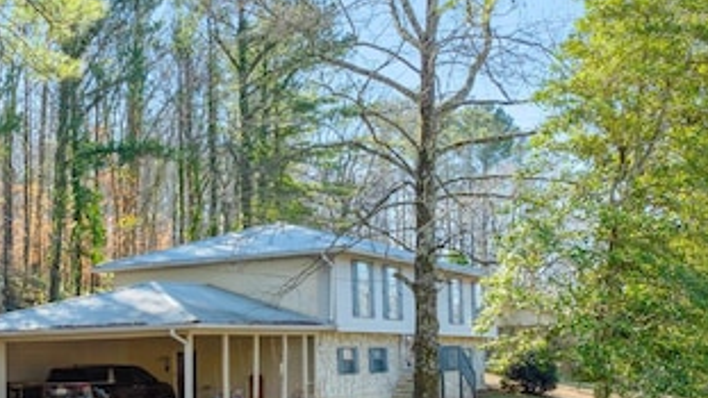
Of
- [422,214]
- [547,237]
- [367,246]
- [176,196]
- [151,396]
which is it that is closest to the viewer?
[547,237]

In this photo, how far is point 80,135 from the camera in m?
27.3

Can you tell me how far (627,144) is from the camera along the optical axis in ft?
32.0

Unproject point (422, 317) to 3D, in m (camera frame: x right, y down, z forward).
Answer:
(1.10, 1.96, 12.72)

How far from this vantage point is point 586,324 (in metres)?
8.60

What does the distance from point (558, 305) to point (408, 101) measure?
220 inches

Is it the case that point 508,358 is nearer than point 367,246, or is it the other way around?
point 508,358

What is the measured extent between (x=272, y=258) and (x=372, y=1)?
8073mm

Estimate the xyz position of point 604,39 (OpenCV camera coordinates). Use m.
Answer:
(2.90, -1.83, 9.67)

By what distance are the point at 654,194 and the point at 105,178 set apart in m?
28.3

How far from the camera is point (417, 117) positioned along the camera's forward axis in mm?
13578

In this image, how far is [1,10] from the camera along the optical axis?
23.6ft

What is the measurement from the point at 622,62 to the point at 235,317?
900 centimetres

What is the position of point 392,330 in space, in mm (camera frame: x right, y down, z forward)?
(1033, 3645, 21179)

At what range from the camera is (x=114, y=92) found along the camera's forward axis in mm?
27995

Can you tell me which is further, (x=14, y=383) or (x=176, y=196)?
(x=176, y=196)

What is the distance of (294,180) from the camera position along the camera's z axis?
16.5m

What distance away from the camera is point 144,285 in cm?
1700

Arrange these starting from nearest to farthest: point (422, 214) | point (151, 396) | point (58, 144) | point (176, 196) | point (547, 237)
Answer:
point (547, 237) → point (422, 214) → point (151, 396) → point (58, 144) → point (176, 196)

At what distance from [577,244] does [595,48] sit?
2.43 meters

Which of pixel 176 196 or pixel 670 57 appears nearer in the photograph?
pixel 670 57

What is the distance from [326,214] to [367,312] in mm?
6753

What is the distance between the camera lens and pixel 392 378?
2194 cm
